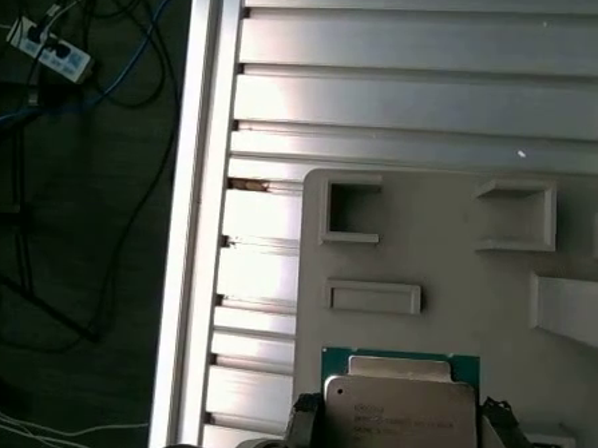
[INFO] direct distance the spot at pixel [444, 178]–the cpu at [402, 443]: 213 millimetres.
[INFO] dist the spot at pixel [424, 155] to the spot at pixel [436, 318]: 103 millimetres.
[INFO] closer one (the cpu at [402, 443], the spot at pixel [194, 213]): The cpu at [402, 443].
[INFO] the spot at pixel [194, 213]–the spot at pixel [385, 43] distance: 171 millimetres.
